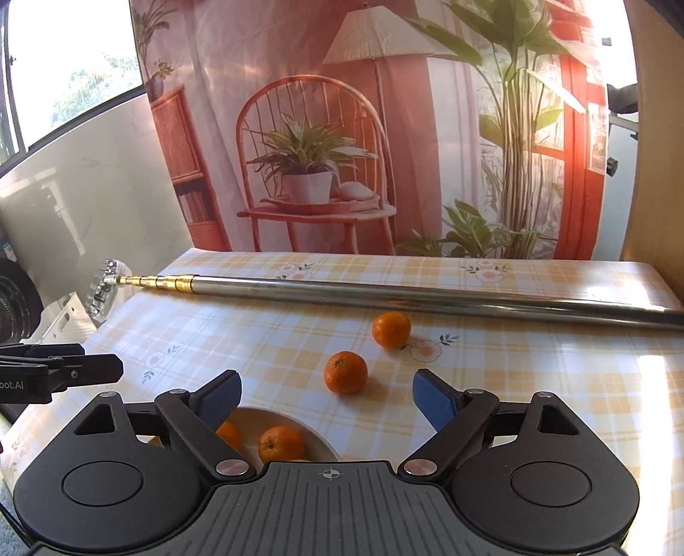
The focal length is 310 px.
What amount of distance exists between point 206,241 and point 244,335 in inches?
30.32

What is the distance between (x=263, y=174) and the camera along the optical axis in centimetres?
80.8

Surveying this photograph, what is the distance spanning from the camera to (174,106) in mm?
755

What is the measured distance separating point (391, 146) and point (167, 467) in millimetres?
717

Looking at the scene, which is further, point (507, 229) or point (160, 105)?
point (160, 105)

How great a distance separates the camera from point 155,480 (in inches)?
1.83

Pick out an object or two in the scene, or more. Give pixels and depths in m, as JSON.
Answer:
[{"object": "bowl", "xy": [319, 441], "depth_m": 0.213}, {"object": "telescopic pole", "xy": [385, 293], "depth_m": 0.355}]

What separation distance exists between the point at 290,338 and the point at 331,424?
0.414 ft

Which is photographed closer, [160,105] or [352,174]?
[352,174]

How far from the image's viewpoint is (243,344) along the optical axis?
14.25 inches

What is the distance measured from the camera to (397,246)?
78.7 centimetres

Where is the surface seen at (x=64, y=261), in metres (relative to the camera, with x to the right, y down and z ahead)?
(-1.190, -0.170, 1.077)

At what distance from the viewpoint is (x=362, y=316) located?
36.5 cm

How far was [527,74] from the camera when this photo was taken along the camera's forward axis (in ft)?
1.341

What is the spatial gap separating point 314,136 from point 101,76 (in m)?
4.879

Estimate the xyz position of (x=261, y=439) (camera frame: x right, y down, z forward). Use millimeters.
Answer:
(-49, 105, 219)

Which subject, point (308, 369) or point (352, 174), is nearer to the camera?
point (308, 369)

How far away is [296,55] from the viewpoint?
1.872 feet
